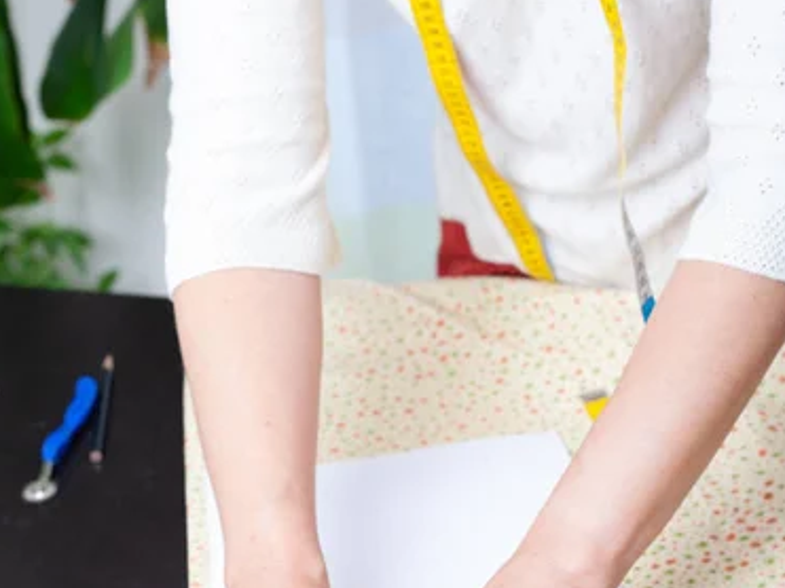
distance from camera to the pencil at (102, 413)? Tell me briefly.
1.34 m from the camera.
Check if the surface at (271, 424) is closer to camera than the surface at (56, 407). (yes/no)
Yes.
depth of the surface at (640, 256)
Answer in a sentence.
Its depth is about 1.33 m.
